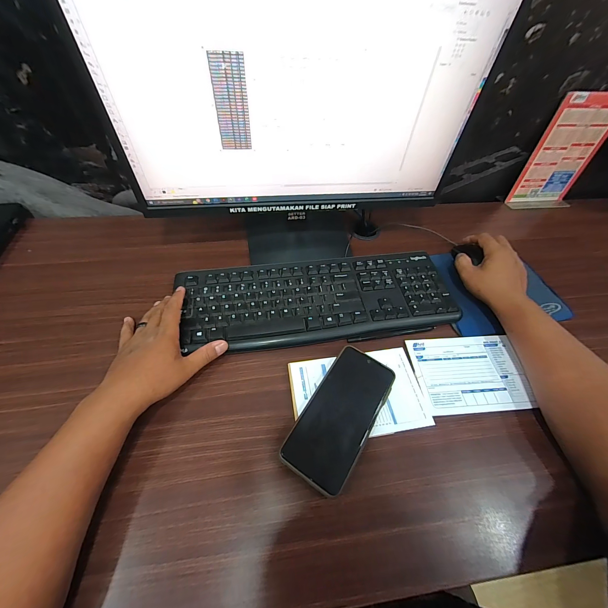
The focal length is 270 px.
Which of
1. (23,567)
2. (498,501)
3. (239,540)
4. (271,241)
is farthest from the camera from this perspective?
(271,241)

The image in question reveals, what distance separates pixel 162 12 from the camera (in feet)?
0.893

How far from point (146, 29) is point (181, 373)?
0.370 m

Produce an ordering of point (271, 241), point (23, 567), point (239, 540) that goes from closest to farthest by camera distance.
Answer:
point (23, 567)
point (239, 540)
point (271, 241)

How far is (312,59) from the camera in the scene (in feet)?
1.053

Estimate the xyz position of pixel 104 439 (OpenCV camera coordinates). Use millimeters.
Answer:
(-192, 130, 262)

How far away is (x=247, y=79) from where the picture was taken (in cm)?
32.4

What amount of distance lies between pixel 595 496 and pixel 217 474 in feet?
1.324

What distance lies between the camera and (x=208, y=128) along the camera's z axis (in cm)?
35.8

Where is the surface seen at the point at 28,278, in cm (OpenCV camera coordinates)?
(-45.2, -4.2, 44.7)

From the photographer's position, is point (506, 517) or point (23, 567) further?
point (506, 517)

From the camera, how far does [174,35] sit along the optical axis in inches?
11.27

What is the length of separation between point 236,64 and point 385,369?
0.407m

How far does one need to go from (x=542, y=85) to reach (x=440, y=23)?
13.20 inches

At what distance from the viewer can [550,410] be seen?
0.332 metres

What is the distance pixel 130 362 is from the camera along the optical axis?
1.023 feet

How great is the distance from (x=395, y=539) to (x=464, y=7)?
0.570m

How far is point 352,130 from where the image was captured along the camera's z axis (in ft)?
1.268

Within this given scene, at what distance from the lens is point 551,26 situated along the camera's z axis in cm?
42.3

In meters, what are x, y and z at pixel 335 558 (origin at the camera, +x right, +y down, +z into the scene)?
(0.031, 0.246, 0.264)

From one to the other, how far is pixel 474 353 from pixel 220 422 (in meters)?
0.364

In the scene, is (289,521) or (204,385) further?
(204,385)

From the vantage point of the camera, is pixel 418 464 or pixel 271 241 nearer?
pixel 418 464
